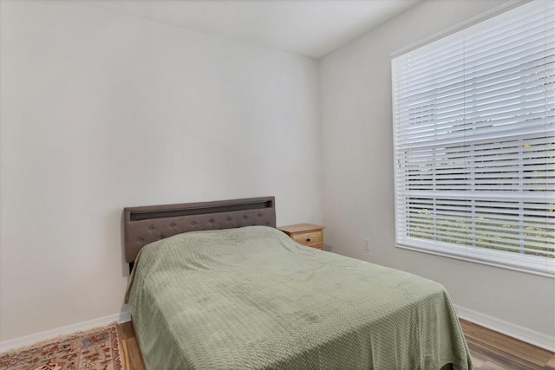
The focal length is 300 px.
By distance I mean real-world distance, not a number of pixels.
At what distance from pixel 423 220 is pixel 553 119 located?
3.87 feet

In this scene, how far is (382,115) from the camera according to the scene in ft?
9.82

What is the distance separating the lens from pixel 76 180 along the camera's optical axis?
2.39 meters

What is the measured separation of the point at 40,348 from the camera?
2164 mm

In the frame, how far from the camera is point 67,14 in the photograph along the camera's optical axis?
2.38 metres

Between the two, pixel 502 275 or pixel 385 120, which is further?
pixel 385 120

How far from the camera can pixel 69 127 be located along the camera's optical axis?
238 cm

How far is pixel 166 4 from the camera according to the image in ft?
8.11

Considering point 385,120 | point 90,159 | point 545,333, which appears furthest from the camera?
point 385,120

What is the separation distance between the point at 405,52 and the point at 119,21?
2.57 meters

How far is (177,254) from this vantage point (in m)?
2.27

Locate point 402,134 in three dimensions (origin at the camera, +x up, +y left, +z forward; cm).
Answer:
(48, -120, 284)

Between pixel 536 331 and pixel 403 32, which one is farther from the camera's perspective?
pixel 403 32

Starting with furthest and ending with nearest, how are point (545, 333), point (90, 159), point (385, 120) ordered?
point (385, 120) → point (90, 159) → point (545, 333)

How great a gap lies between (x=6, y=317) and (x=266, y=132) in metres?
2.70

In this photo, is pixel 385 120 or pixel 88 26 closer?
pixel 88 26

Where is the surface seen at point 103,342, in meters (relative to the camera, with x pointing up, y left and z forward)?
(-1.18, 1.30, 2.23)

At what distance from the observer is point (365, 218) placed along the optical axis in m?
3.22

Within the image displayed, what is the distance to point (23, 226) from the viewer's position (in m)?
2.22

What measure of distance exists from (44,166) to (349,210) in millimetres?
2876

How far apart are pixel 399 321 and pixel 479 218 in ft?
4.60

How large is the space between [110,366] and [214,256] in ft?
3.10

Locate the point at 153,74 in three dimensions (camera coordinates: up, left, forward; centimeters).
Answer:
(101, 114, 271)
